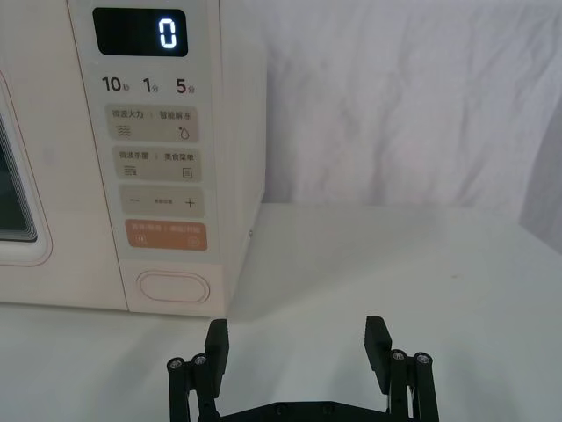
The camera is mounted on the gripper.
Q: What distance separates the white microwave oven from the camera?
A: ~21.8 centimeters.
